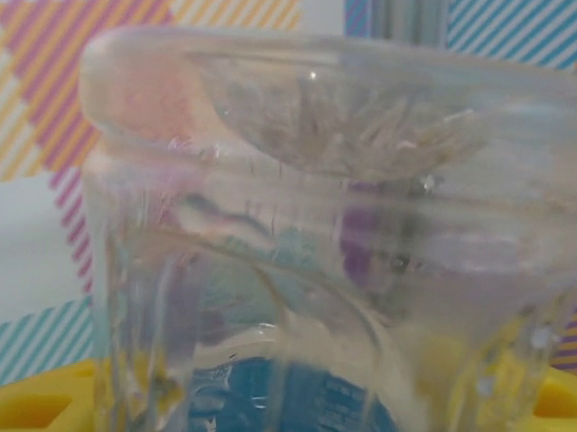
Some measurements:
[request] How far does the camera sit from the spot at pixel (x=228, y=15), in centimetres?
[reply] Roughly 25 cm from the viewpoint.
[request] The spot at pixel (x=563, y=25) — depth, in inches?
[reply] About 9 in from the camera.
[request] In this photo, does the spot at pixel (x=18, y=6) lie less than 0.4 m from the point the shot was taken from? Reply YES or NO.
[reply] YES
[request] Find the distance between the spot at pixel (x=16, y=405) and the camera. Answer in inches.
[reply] It's about 3 in away.
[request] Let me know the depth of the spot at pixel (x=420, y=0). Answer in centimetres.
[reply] I'd say 29 cm.
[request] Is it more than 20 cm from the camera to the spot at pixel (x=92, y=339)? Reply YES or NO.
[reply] YES
